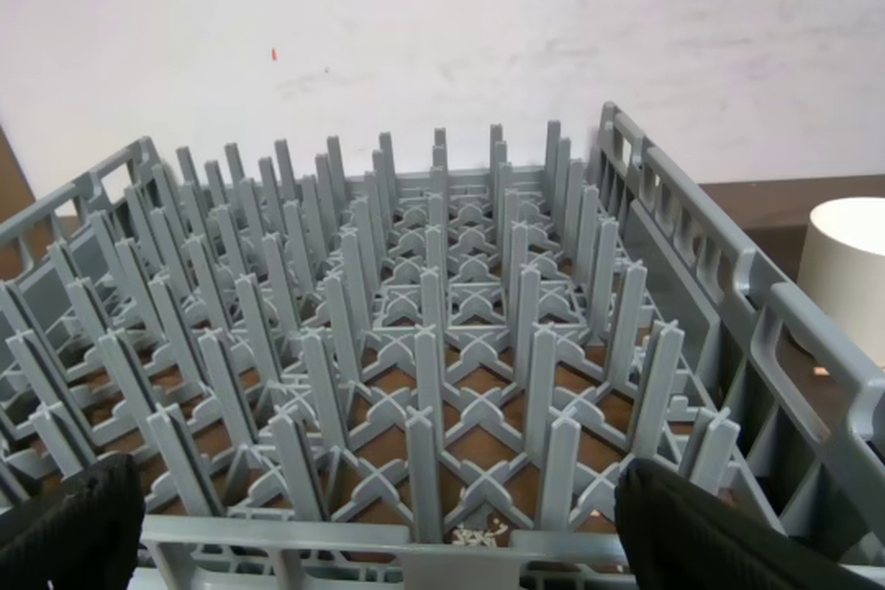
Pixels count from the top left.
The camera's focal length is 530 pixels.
> How far across, left or right, is the cup @ column 861, row 269 from the jaws?
1: 10.1 inches to the right
2: 10.1 inches to the left
1
> After going 5.2 inches forward, am I still short of the cup @ column 861, row 269?
1: Yes
2: No
1
